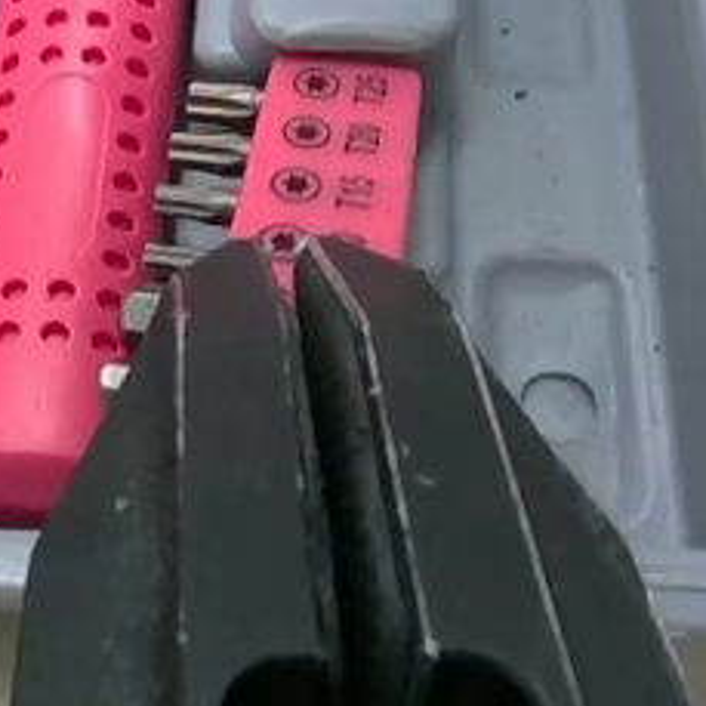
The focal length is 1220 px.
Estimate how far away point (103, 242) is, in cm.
11.1
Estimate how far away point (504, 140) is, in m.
0.13
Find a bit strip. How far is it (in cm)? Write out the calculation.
Pixel: (303, 152)
Opposite edges: (173, 161), (413, 178)
Apparent size = √((413 - 173)² + (178 - 161)²) = 241 px
Actual size ≈ 2.4 cm
Depth = focal length × actual size / apparent size = 1220 × 2.4 / 241 = 12.1 cm
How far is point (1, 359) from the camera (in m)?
0.10
